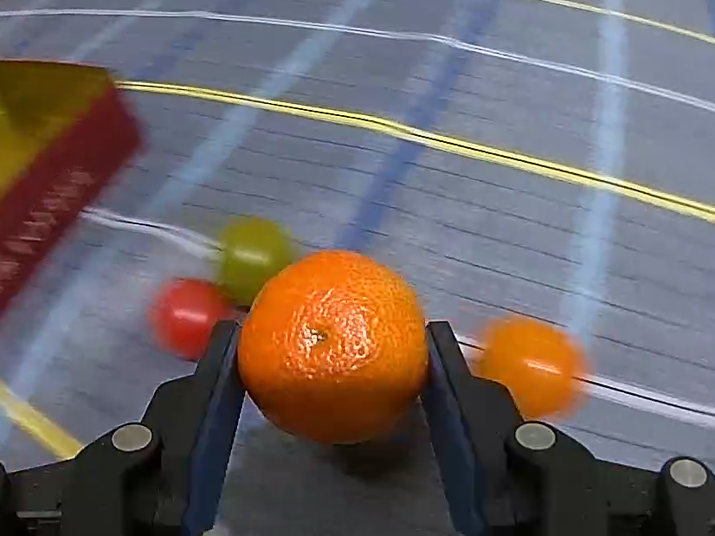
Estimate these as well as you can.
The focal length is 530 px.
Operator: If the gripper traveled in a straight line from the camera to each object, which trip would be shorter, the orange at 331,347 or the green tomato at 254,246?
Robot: the orange
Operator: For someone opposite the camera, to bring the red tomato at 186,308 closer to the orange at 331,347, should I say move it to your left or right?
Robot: left
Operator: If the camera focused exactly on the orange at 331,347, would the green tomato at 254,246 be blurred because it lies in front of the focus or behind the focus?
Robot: behind the focus
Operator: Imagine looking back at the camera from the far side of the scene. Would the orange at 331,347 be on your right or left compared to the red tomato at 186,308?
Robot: left
